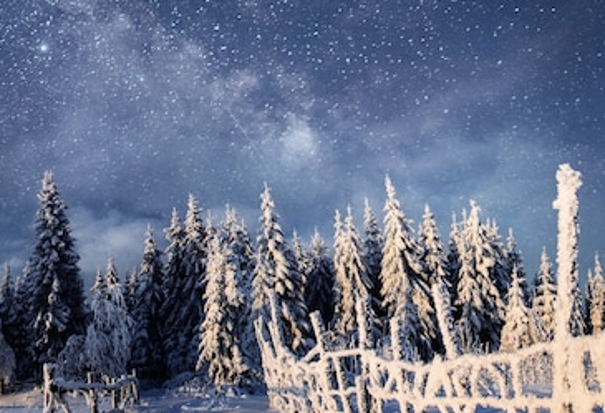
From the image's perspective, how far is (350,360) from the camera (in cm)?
3357

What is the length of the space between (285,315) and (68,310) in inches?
507

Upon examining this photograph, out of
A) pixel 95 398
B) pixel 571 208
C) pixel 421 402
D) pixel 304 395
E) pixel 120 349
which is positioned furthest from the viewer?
pixel 120 349

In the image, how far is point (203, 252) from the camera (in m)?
37.5

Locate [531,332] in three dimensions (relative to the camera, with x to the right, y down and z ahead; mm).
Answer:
(15062, 8524, 38338)

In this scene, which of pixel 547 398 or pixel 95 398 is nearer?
pixel 547 398

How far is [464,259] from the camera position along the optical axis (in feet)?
131

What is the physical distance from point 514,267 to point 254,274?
24.6 m

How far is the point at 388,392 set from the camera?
9613mm

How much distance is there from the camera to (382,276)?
35.1 m

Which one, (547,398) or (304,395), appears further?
(304,395)

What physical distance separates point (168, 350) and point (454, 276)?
23.2 meters

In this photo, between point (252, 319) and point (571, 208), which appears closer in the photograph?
point (571, 208)

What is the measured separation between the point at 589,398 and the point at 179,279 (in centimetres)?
3417

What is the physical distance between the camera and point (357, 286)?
111 feet

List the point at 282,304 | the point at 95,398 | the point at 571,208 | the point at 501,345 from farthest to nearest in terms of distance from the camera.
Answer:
the point at 501,345
the point at 282,304
the point at 95,398
the point at 571,208

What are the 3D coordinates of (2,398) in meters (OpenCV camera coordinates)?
(-15.23, 9.86, 24.79)

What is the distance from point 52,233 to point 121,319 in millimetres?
8254

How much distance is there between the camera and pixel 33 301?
1147 inches

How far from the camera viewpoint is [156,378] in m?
36.2

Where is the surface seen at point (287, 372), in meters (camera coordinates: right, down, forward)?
(-0.51, 4.82, 15.37)

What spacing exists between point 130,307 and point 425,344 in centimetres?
2042

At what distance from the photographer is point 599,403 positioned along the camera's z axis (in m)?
5.36
